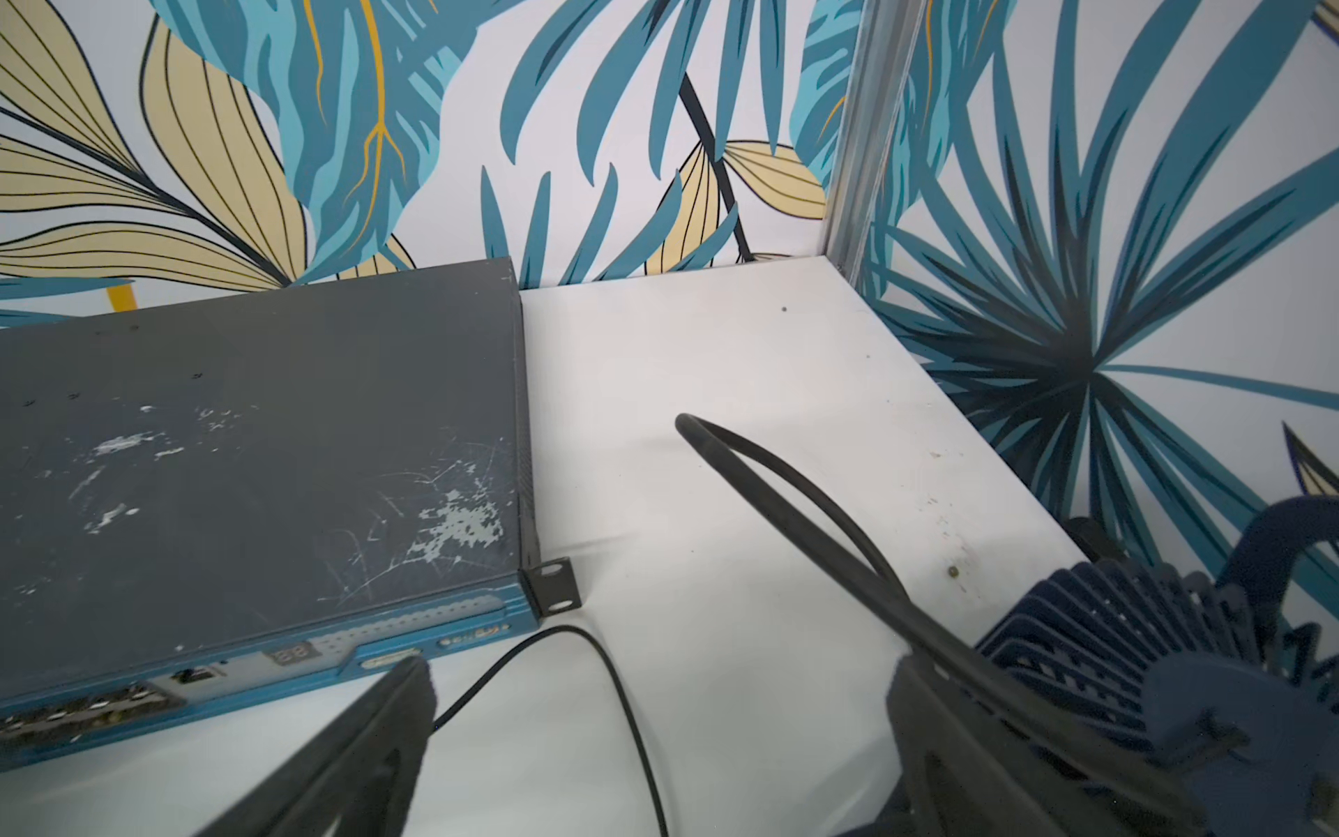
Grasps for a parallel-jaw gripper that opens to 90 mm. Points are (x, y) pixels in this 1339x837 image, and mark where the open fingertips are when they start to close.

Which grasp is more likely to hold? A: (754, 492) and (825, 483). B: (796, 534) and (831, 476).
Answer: B

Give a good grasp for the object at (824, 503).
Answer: [[792, 521], [817, 476]]

